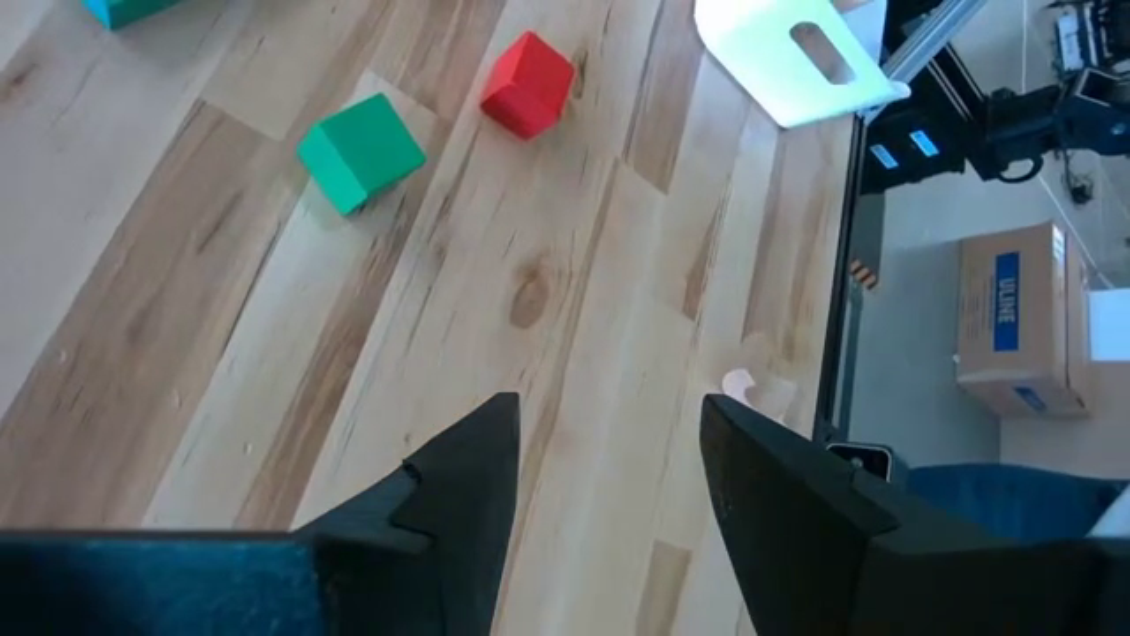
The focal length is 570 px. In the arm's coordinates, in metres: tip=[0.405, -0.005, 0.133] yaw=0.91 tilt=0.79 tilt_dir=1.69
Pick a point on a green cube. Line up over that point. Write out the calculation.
Green cube: at (362, 151)
Going straight down, the gripper lands at: (376, 425)
Offset right in the image: about -0.021 m
Offset up in the image: about 0.099 m
Image right, in the arm's axes = (cos(yaw), sin(yaw)) = (cos(0.91), sin(0.91)) = (0.614, 0.790)
Image up, in the arm's axes = (-sin(yaw), cos(yaw)) = (-0.790, 0.614)
Move = offset right * image right + offset up * image up = -0.021 * (0.614, 0.790) + 0.099 * (-0.790, 0.614) = (-0.091, 0.044) m
New position = tip + move = (0.405, -0.005) + (-0.091, 0.044) = (0.314, 0.039) m
Distance to move = sqrt((-0.091)^2 + 0.044^2) = 0.101 m
Already lined up (within 0.02 m)? 0.101 >= 0.02, so no
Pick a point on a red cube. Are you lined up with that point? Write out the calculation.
Red cube: at (528, 83)
Going straight down, the gripper lands at: (376, 425)
Offset right in the image: about 0.050 m
Offset up in the image: about 0.151 m
Image right, in the arm's axes = (cos(yaw), sin(yaw)) = (cos(0.91), sin(0.91)) = (0.614, 0.790)
Image up, in the arm's axes = (-sin(yaw), cos(yaw)) = (-0.790, 0.614)
Move = offset right * image right + offset up * image up = 0.050 * (0.614, 0.790) + 0.151 * (-0.790, 0.614) = (-0.089, 0.132) m
New position = tip + move = (0.405, -0.005) + (-0.089, 0.132) = (0.316, 0.127) m
Distance to move = sqrt((-0.089)^2 + 0.132^2) = 0.159 m
Lined up (within 0.02 m)? 0.159 >= 0.02, so no
